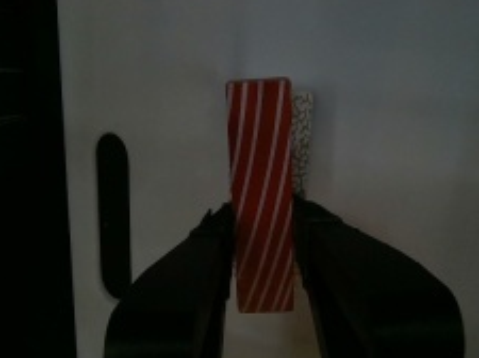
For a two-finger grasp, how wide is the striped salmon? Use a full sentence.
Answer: The real width of the striped salmon is roughly 2.4 cm.
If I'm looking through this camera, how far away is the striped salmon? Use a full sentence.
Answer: The striped salmon has a depth from the camera of 12.9 cm.
